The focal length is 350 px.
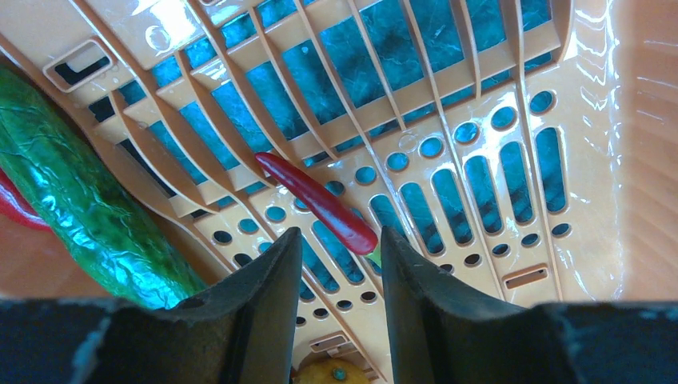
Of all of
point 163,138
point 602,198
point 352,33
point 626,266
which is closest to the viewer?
point 352,33

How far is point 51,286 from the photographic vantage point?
144mm

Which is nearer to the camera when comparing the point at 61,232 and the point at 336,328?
the point at 61,232

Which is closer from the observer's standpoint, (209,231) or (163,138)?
(163,138)

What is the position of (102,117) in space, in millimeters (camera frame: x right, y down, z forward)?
(-96, -30, 136)

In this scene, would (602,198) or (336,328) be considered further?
(336,328)

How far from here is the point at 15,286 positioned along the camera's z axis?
0.438 ft

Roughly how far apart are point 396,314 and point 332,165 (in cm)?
7.4

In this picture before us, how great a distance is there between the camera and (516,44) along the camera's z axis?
12.5 cm

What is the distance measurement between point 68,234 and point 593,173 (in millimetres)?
222

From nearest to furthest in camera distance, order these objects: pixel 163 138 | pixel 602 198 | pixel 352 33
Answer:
pixel 352 33 < pixel 163 138 < pixel 602 198

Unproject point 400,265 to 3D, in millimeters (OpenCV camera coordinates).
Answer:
(16, 21, 100)

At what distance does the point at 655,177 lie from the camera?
0.142m

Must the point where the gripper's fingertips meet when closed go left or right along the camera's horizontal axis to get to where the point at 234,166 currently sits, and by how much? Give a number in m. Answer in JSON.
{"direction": "left", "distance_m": 0.046}

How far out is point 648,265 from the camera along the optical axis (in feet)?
0.571

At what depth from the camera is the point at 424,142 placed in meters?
0.151

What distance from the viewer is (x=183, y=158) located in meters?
0.150

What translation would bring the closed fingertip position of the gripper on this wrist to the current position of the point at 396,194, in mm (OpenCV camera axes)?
(26, -18, 14)

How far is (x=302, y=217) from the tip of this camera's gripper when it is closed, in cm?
2.8

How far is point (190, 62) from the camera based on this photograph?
12.6 cm

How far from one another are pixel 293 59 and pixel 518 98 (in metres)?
0.090

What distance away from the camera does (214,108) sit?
5.23 inches

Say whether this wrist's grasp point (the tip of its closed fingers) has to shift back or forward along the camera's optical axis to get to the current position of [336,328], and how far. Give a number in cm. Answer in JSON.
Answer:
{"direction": "forward", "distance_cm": 6.8}

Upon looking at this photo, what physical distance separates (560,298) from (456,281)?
6.37 inches

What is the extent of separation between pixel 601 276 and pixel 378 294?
0.426ft

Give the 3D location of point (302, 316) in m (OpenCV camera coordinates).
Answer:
(-0.026, 0.075, 0.210)
